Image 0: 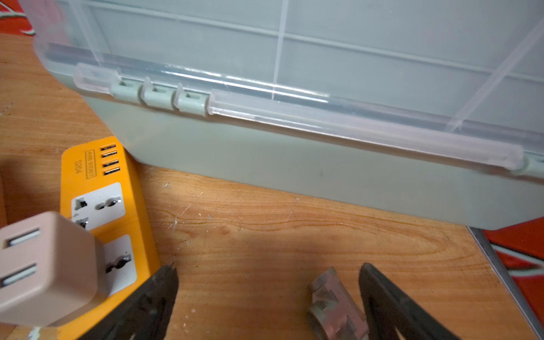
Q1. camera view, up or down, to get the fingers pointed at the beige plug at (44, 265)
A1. For the fingers to point right at the beige plug at (44, 265), the wrist-cam view says move up.

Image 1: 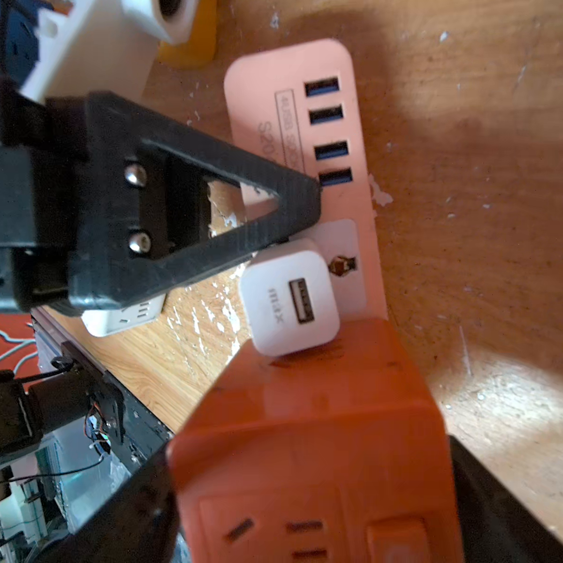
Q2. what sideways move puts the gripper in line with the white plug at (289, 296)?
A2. The lateral shift required before the jaws line up with the white plug at (289, 296) is 0.007 meters left.

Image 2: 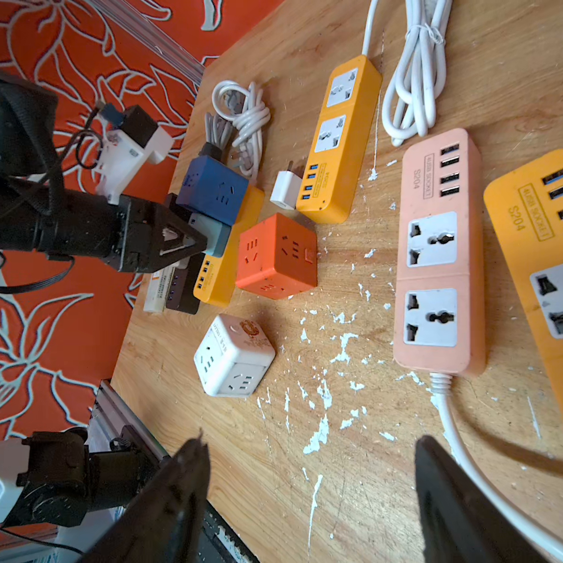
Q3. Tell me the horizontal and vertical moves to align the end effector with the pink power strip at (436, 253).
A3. Depth aside, aligning with the pink power strip at (436, 253) needs a move of 0.083 meters right and 0.006 meters up.

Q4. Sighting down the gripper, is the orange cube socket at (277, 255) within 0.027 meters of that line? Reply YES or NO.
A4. NO

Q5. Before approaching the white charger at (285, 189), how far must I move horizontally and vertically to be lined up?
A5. The sideways and vertical offset from the gripper's axis to the white charger at (285, 189) is 0.030 meters left and 0.008 meters up.

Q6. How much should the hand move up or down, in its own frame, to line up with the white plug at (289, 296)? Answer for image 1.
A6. Seen from the wrist camera, the white plug at (289, 296) sits off the gripper axis vertically, at 0.039 meters up.

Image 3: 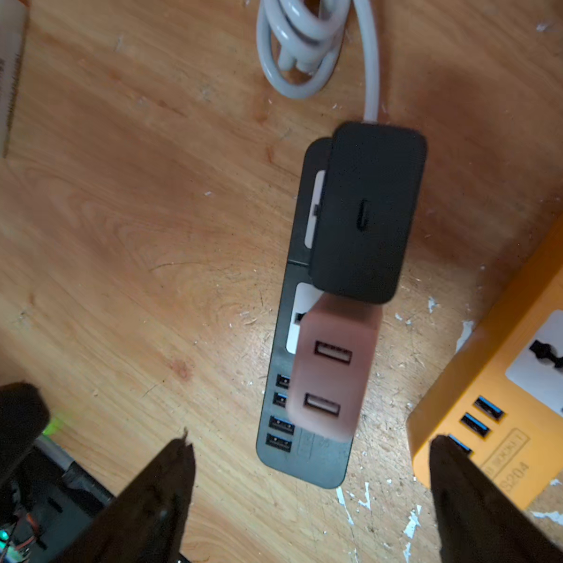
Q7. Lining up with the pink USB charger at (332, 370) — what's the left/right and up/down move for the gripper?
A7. The sideways and vertical offset from the gripper's axis to the pink USB charger at (332, 370) is 0.007 meters right and 0.015 meters up.

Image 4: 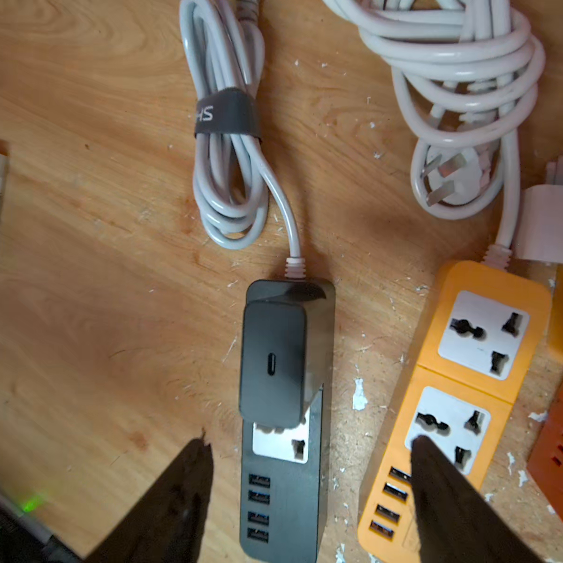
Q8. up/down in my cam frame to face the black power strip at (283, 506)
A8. The gripper, to aim squarely at the black power strip at (283, 506), must move in the image down.

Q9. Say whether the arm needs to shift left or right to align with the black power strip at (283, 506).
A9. Relative to my fingers, the black power strip at (283, 506) is on my left.

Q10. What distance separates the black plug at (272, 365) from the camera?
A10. The distance between the lens and the black plug at (272, 365) is 0.131 meters.

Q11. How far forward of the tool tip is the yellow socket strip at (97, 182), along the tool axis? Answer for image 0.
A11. Along the gripper's pointing direction, the yellow socket strip at (97, 182) lies ahead of the fingertips by 0.078 meters.

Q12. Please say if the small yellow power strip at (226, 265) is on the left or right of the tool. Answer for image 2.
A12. To grasp the small yellow power strip at (226, 265), the jaws have to slide left.

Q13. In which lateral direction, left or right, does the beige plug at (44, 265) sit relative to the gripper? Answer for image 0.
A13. Compared with the jaws, the beige plug at (44, 265) is off to the left.

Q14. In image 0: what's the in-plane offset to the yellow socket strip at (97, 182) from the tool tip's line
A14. Centering the claw on the yellow socket strip at (97, 182) means moving it 0.147 meters left and 0.003 meters up.

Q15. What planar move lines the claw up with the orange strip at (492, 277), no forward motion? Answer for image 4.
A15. Pointing the fingers straight at the orange strip at (492, 277) calls for a shift of 0.089 meters right and 0.018 meters up.

